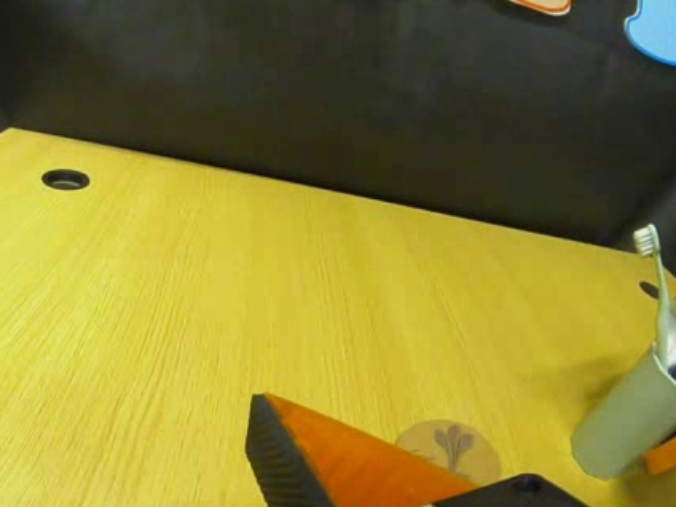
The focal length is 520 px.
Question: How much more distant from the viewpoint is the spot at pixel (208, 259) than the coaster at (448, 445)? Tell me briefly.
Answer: Something like 12.5 cm.

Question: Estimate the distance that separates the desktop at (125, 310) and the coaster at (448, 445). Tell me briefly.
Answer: Looks like 24.8 cm.

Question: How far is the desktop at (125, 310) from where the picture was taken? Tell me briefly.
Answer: The depth is 33.4 cm.

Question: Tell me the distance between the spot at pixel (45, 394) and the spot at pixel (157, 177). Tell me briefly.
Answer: I get 37.4 cm.

